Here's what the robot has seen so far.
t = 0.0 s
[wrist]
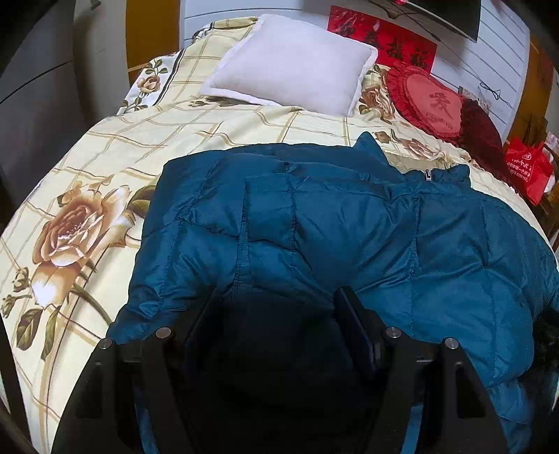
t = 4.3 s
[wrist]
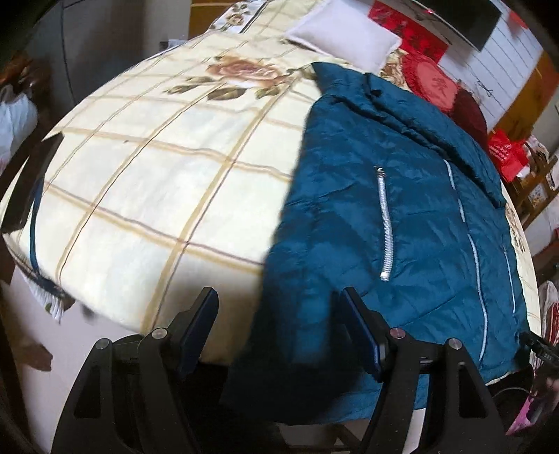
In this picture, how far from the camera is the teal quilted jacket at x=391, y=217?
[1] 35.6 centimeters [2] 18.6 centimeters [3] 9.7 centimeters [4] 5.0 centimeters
2
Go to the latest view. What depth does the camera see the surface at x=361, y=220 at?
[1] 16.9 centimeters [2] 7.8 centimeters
1
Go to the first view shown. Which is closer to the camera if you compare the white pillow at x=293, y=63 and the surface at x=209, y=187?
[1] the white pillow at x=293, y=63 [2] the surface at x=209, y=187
2
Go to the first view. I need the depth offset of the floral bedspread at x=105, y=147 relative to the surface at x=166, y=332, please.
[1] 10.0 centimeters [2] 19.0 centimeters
2
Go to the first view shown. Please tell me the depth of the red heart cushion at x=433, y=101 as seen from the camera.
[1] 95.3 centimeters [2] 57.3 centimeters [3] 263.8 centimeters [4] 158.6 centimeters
2
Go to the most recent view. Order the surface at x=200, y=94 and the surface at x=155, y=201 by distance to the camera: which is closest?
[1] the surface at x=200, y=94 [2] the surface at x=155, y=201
2
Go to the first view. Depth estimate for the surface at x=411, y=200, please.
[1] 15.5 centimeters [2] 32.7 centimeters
1
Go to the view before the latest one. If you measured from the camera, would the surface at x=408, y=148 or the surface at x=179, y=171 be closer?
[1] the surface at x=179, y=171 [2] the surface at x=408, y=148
1
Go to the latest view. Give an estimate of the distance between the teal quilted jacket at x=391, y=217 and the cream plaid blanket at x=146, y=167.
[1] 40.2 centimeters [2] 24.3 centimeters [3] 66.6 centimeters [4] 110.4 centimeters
2
